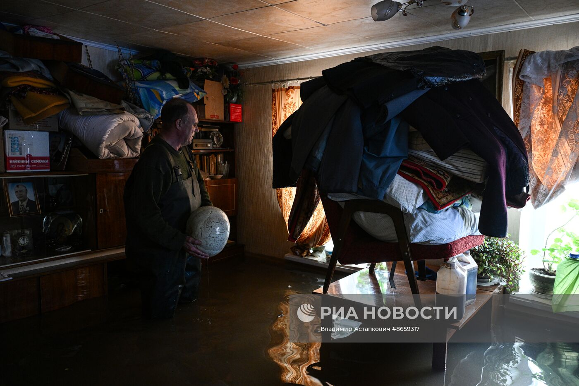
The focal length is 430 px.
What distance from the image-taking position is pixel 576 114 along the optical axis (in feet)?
10.9

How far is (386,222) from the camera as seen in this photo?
213cm

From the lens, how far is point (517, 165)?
198 centimetres

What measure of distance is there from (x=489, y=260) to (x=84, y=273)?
3443mm

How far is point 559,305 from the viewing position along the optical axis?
10.7 feet

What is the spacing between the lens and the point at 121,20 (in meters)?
3.57

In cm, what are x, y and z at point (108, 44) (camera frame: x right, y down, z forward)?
(-183, -151, 438)

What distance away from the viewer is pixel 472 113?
190cm

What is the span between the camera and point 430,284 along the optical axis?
2.93 meters

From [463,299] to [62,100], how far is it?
11.4ft

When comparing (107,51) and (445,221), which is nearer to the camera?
(445,221)

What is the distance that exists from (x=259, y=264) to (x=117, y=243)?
5.54 ft

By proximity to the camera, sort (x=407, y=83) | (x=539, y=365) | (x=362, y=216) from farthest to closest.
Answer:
(x=539, y=365) → (x=362, y=216) → (x=407, y=83)

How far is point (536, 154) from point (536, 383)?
1863 millimetres

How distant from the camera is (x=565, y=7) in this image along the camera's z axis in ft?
10.5

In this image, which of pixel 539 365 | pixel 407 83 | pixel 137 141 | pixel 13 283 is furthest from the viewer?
pixel 137 141

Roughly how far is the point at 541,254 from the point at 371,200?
8.44ft

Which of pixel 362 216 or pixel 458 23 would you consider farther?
pixel 458 23

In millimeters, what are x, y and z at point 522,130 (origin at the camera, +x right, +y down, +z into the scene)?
(1929, -521, 3572)

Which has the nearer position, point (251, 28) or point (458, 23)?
point (458, 23)

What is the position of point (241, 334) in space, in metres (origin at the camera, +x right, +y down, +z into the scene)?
(-0.35, 1.04, 3.18)

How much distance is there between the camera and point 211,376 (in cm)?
258

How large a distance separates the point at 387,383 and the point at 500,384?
659 millimetres
